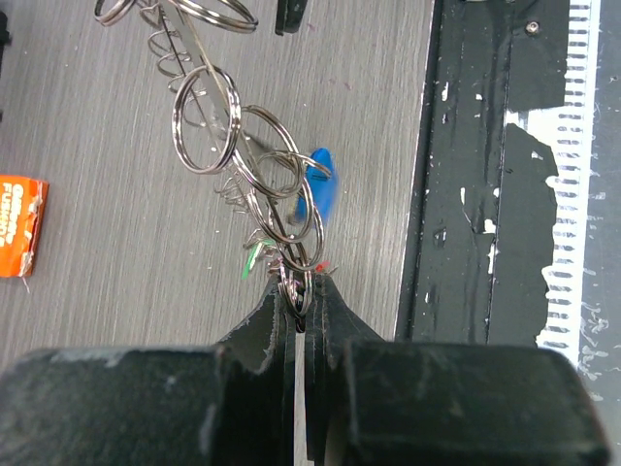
Does pixel x=183, y=201 sit beyond the 0.7 m mark from the camera?
Options: No | Yes
No

Quick sanity check: pixel x=289, y=113 more than 0.53 m out from the camera?
Options: Yes | No
No

How far do you reckon pixel x=413, y=67 is from pixel x=49, y=127?
Options: 0.240 m | 0.382 m
0.382 m

From where this photo was taken, how far away is pixel x=386, y=28?
Options: 0.354 m | 0.499 m
0.354 m

Find the distance between pixel x=413, y=67 and the camera.
Options: 0.345 m | 0.562 m | 1.487 m | 0.914 m
0.345 m

